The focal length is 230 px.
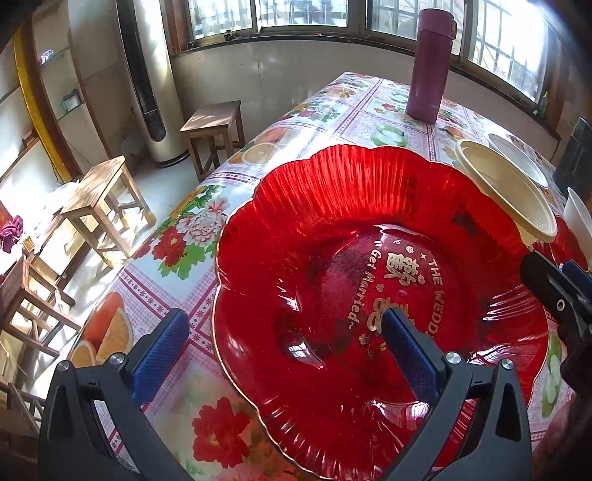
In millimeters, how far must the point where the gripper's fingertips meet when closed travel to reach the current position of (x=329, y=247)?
46

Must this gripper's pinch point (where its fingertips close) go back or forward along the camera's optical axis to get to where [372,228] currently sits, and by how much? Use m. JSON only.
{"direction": "forward", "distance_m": 0.026}

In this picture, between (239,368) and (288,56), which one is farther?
(288,56)

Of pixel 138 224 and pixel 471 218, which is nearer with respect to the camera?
pixel 471 218

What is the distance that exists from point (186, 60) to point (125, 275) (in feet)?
6.029

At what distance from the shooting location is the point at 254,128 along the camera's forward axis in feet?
5.020

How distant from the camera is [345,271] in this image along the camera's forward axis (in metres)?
0.137

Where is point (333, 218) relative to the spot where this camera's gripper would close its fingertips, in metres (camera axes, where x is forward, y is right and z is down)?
(0.017, 0.033, -0.051)

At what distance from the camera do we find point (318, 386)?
94mm

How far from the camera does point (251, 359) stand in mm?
78

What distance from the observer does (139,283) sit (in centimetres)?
13.1

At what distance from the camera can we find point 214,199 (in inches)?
6.85

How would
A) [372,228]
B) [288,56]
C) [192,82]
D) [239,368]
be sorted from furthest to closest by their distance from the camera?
1. [192,82]
2. [288,56]
3. [372,228]
4. [239,368]

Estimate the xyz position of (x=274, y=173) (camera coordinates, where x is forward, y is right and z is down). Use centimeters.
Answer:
(12.3, -0.5, -3.9)

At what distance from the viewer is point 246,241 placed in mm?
108

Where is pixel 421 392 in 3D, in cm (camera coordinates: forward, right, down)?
(6.1, 5.2, 5.6)

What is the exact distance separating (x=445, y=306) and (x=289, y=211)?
4.70 inches

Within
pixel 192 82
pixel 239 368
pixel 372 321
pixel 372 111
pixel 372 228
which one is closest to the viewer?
pixel 239 368

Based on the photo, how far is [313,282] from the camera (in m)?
0.132

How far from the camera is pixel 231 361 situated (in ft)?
0.228

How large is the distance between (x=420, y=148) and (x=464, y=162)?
0.391ft

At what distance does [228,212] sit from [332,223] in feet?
0.245

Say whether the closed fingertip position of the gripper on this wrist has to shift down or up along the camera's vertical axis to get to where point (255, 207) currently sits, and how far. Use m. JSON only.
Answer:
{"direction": "up", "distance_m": 0.053}

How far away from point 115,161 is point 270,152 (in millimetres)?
1072

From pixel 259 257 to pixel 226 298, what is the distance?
0.032m

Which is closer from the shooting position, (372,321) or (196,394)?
(196,394)

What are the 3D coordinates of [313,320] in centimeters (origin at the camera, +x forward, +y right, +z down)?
(12.0, 1.6, 4.2)
